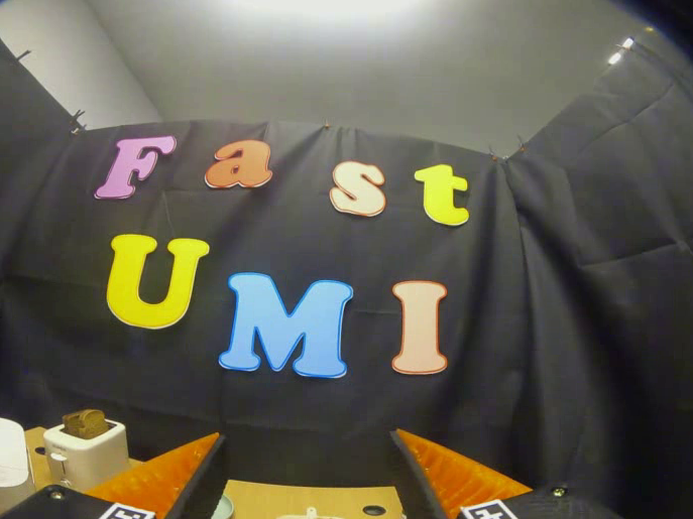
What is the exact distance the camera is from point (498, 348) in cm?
83.7

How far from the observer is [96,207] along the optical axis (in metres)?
0.863

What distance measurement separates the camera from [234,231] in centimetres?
93.1

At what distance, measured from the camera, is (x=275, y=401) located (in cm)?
75.2

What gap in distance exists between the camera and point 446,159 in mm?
1217

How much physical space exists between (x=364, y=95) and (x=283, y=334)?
7.125 feet

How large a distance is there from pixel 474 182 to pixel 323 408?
3.440ft

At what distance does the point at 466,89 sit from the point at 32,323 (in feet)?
9.314

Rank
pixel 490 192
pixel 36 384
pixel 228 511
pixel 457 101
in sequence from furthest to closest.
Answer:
pixel 457 101, pixel 490 192, pixel 36 384, pixel 228 511

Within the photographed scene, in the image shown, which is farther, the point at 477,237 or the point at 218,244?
the point at 477,237

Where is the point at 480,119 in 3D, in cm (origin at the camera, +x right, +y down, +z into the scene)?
(108.4, -128.2, 220.2)

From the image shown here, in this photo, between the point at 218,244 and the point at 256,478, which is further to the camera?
the point at 218,244

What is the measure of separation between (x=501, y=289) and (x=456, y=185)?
0.467m

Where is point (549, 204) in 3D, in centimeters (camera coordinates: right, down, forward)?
(69.2, -23.6, 93.8)

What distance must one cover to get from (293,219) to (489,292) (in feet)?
2.147

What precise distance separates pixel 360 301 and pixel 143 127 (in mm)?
1137

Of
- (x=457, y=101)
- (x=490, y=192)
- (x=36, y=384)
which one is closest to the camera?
(x=36, y=384)

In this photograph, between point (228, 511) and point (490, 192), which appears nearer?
point (228, 511)

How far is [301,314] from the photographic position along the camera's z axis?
854mm

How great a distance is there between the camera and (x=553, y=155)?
37.80 inches

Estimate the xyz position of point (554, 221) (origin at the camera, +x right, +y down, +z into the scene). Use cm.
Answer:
(67.7, -16.4, 89.4)

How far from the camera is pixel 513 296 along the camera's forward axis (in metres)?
0.911

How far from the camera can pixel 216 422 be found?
704 millimetres
